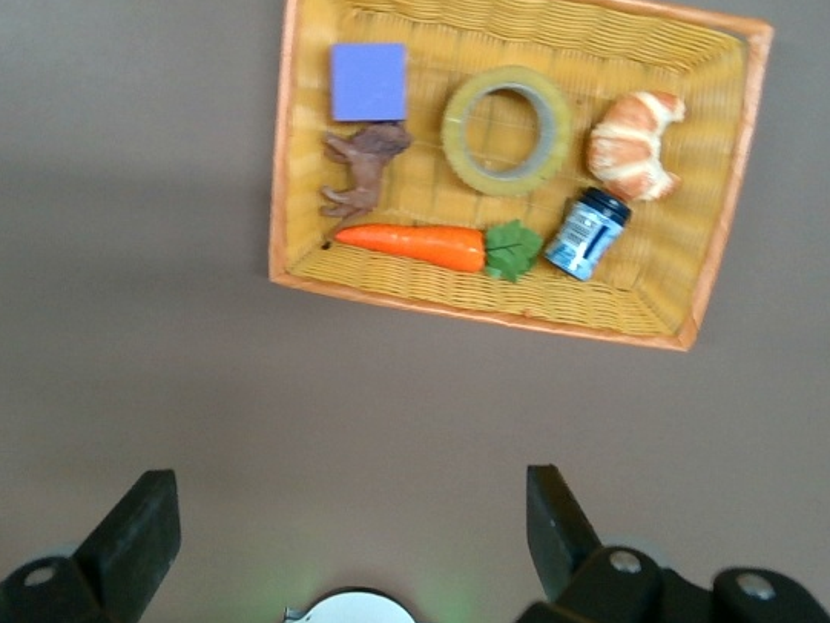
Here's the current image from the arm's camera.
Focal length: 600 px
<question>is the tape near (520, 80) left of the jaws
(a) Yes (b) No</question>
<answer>(b)</answer>
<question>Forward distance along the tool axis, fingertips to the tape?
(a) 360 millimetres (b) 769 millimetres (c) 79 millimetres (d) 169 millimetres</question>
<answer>(a)</answer>
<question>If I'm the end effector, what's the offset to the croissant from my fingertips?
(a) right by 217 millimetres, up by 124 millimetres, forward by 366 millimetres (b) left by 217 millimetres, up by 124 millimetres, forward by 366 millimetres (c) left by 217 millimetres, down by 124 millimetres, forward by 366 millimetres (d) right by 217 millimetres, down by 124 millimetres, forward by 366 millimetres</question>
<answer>(a)</answer>
